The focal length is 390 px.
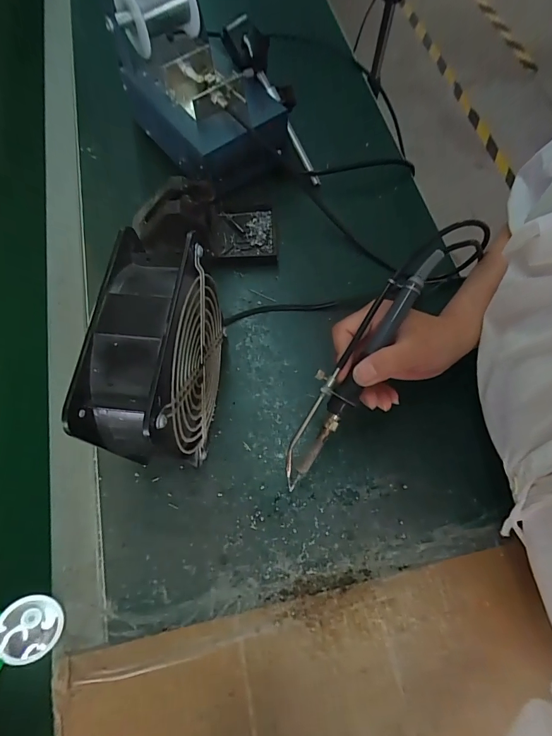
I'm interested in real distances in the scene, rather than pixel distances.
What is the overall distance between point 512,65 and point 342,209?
1.012m

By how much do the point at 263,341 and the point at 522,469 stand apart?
0.241m

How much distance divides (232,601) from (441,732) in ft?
0.551

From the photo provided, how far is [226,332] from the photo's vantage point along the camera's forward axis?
391 millimetres

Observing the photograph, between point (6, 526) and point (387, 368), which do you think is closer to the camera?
point (387, 368)

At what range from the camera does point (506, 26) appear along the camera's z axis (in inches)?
38.87

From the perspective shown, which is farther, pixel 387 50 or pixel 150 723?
pixel 387 50

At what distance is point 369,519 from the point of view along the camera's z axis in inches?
12.97

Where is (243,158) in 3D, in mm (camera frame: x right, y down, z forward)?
(-34, -218, 405)

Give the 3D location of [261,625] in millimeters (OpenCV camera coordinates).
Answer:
(-11, 197, 297)

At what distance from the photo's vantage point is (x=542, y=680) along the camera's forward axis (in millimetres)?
273

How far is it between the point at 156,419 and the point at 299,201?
30.8 cm

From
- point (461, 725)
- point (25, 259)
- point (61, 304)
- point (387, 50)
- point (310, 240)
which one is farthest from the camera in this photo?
point (387, 50)

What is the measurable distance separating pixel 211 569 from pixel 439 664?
184mm

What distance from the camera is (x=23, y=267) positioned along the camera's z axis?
25.87 inches

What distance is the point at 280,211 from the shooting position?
42.7 cm

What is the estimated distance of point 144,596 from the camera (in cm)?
31.0

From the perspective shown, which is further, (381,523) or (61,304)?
(61,304)

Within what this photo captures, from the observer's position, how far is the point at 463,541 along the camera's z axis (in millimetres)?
317

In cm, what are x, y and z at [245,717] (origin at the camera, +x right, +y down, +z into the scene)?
(-2.2, 24.8, 27.5)

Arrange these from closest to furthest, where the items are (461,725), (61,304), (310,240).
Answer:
1. (461,725)
2. (61,304)
3. (310,240)

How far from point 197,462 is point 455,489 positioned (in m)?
0.222

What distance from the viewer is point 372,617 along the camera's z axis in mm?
297
